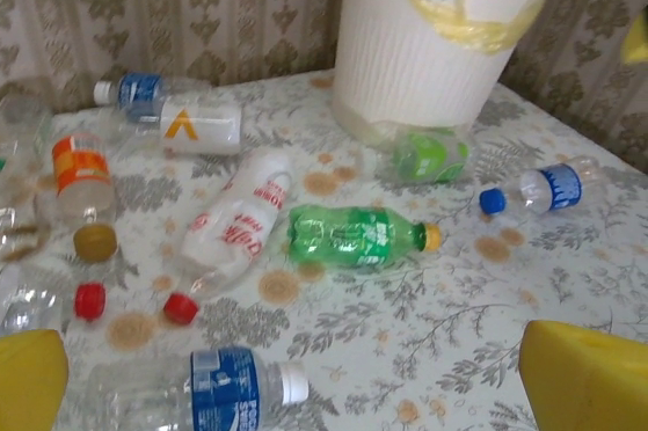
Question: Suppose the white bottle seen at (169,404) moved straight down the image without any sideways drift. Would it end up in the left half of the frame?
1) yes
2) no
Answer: 1)

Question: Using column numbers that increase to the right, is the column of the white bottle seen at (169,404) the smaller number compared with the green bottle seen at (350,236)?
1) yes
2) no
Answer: 1)

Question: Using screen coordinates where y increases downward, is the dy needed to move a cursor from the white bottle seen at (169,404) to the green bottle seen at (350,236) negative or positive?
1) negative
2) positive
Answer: 1)

